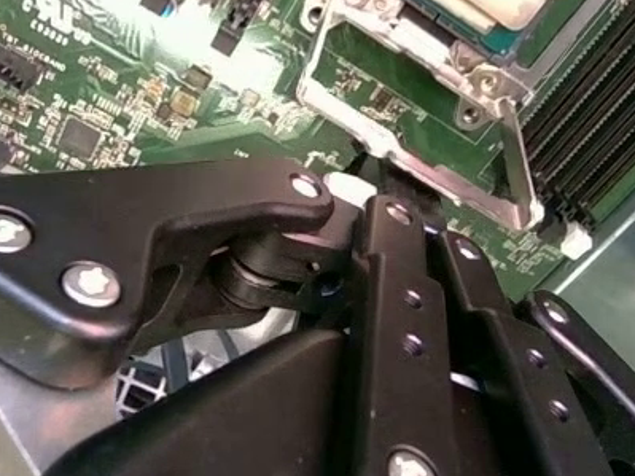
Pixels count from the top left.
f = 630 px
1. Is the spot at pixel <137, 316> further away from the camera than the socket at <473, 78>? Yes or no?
No.
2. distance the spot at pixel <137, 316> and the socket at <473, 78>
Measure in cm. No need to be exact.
That's roughly 14 centimeters.
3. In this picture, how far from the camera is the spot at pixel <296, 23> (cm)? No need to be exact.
I'd estimate 18 centimeters.
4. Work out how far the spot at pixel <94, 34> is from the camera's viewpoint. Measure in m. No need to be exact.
The camera is 0.19 meters from the spot at pixel <94, 34>.
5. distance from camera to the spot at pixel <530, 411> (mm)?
It's 85 millimeters away.
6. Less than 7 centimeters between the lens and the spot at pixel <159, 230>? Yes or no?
No.
